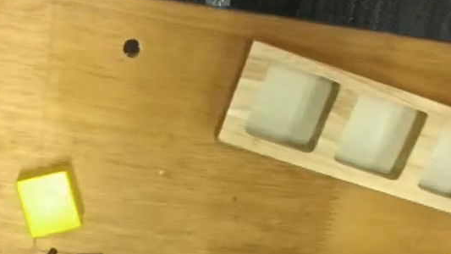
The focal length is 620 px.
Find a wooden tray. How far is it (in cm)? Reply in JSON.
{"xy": [394, 180], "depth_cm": 33.3}
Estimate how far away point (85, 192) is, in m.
0.337
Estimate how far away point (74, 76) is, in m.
0.317
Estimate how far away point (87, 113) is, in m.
0.323
